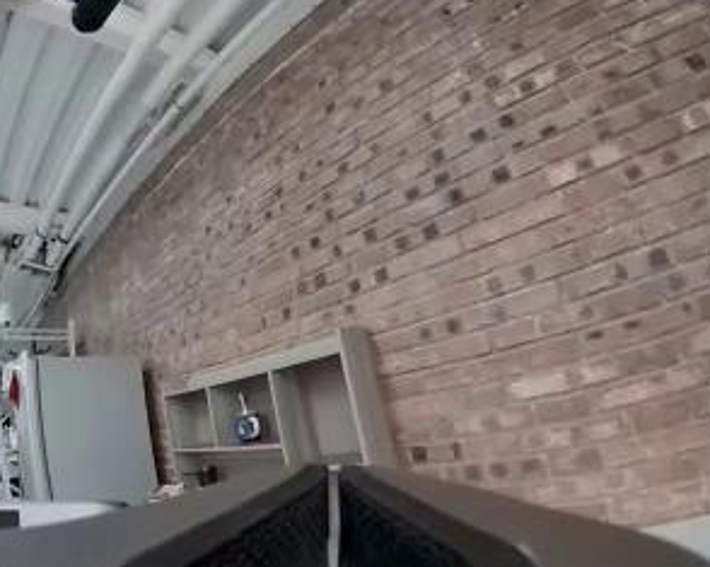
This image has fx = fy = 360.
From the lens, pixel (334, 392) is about 100.3 centimeters away.
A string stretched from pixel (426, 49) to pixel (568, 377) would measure 92.5 centimeters.
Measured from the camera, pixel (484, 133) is 83.7 centimeters away.
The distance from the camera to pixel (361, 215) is 102.1 centimeters.
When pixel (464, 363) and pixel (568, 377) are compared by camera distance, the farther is pixel (464, 363).
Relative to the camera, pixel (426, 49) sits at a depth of 94.3 centimeters.
